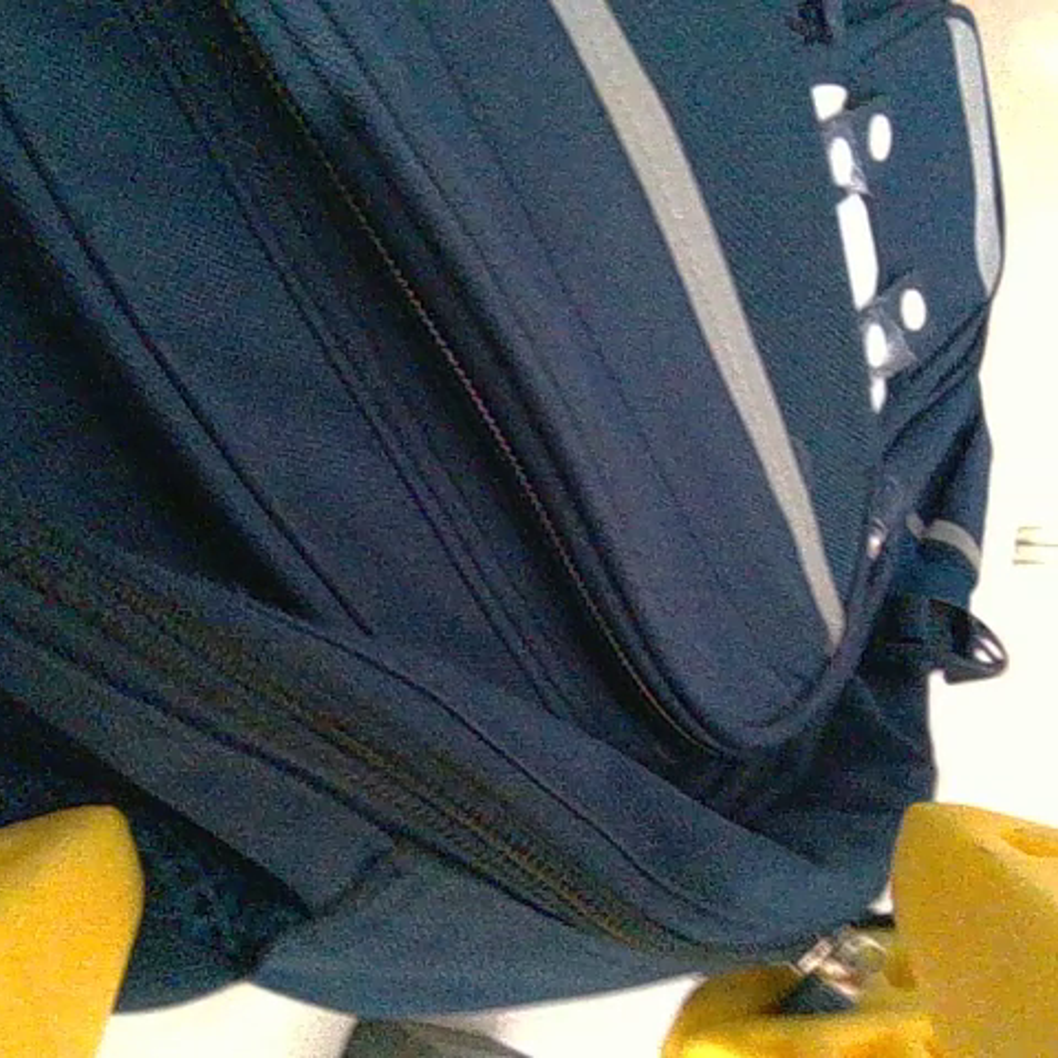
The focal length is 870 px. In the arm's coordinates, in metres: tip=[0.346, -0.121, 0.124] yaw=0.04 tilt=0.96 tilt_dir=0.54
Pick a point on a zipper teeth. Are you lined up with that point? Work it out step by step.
Zipper teeth: at (173, 633)
Going straight down, the gripper lands at: (404, 815)
Gap right in the image ≈ -0.024 m
Gap up in the image ≈ 0.025 m
Image right, in the arm's axes = (cos(yaw), sin(yaw)) = (cos(0.04), sin(0.04)) = (0.999, 0.040)
Image up, in the arm's axes = (-sin(yaw), cos(yaw)) = (-0.040, 0.999)
Move = gap right · image right + gap up · image up = -0.024 · (0.999, 0.040) + 0.025 · (-0.040, 0.999) = (-0.025, 0.024) m
Goal = tip + move = (0.346, -0.121) + (-0.025, 0.024) = (0.321, -0.097) m
Distance to move = √((-0.025)² + 0.024²) = 0.035 m
Lined up (within 0.02 m)? 0.035 ≥ 0.02, so no
